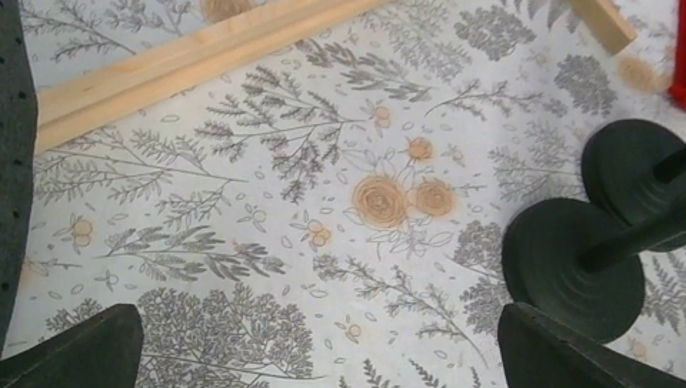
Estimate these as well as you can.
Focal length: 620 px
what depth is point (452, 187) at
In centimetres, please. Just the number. 44.6
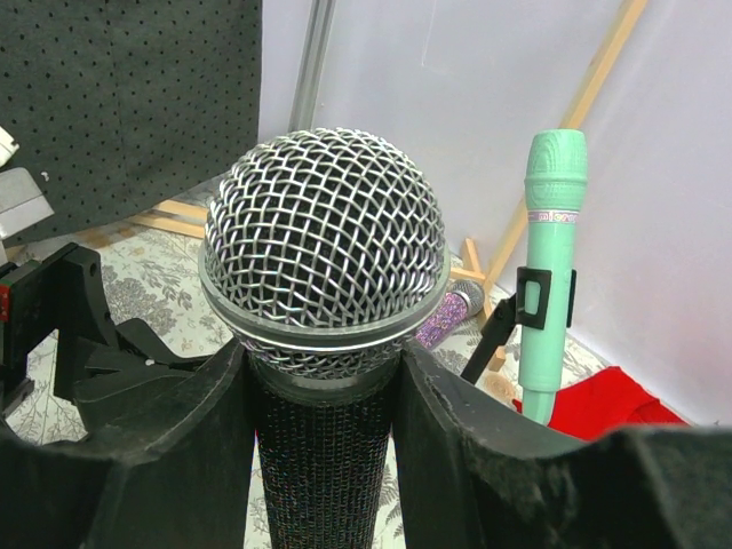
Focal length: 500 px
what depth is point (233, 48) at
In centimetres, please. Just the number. 63.6
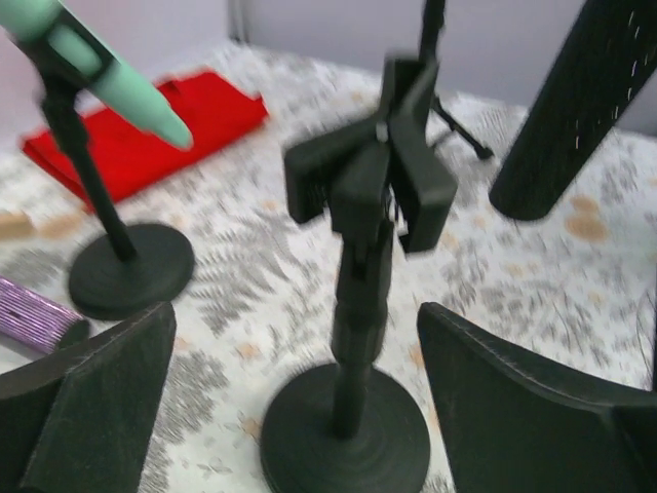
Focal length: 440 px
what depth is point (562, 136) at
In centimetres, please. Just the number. 21.8
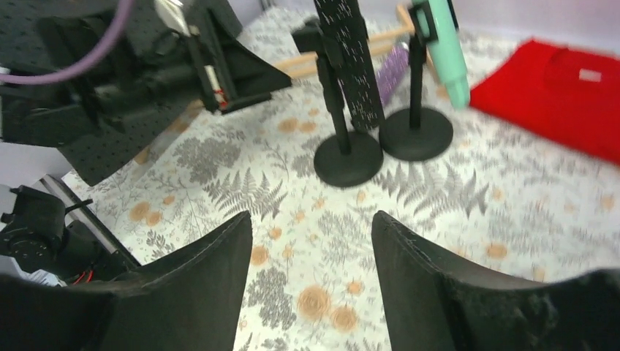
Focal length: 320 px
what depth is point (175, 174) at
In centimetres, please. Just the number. 58.5
